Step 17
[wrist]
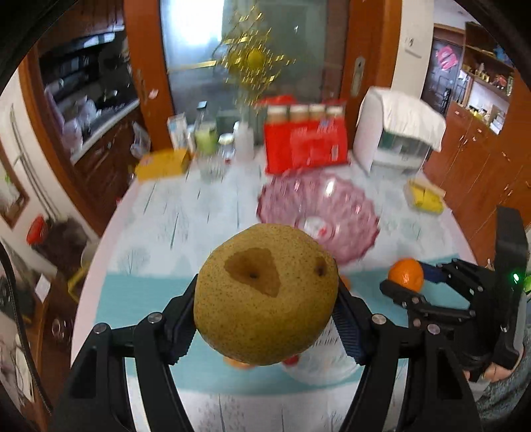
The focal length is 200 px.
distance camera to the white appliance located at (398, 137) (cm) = 48.8
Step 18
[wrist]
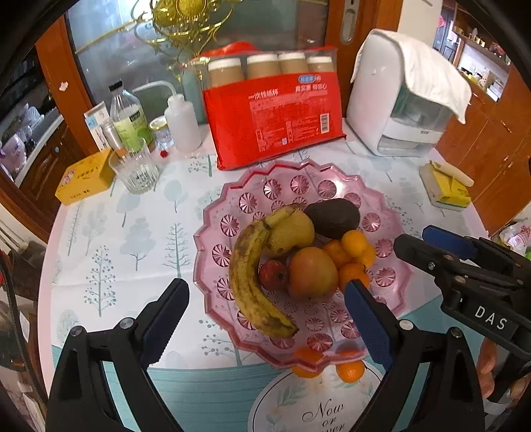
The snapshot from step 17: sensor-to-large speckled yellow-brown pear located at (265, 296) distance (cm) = 7.2
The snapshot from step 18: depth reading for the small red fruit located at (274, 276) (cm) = 21.1
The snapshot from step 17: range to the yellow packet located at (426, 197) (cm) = 48.1
